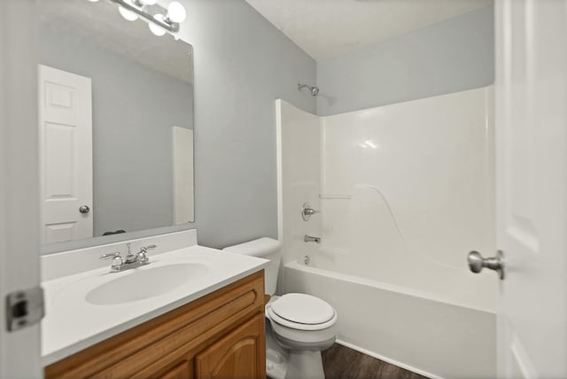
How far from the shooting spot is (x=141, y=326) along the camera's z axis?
690mm

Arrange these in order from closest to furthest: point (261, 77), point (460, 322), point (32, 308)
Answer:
point (32, 308) < point (460, 322) < point (261, 77)

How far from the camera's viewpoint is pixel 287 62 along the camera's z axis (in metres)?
2.22

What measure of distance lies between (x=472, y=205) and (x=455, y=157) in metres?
0.39

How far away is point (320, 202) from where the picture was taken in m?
2.61

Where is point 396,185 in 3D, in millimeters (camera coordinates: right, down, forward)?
(991, -31, 2232)

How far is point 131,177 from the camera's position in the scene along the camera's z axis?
1177mm

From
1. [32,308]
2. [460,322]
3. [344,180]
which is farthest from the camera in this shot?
[344,180]

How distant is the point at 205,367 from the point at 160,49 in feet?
4.68

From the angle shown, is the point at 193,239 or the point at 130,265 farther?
the point at 193,239

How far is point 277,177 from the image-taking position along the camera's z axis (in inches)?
80.7

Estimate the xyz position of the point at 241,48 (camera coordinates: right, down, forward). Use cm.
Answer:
(-29, -96, 174)

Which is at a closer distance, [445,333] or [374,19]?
[445,333]

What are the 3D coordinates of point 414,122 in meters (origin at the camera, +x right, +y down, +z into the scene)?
(1.10, -0.56, 2.15)

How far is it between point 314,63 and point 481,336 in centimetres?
257

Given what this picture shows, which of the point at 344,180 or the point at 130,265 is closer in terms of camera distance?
the point at 130,265

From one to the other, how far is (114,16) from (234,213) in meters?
1.16

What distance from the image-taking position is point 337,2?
180 centimetres

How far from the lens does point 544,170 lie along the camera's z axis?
1.33 ft

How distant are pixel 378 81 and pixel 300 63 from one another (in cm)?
75

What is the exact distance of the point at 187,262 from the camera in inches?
44.6

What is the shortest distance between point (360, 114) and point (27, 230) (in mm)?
2423

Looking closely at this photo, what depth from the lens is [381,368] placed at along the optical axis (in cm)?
156
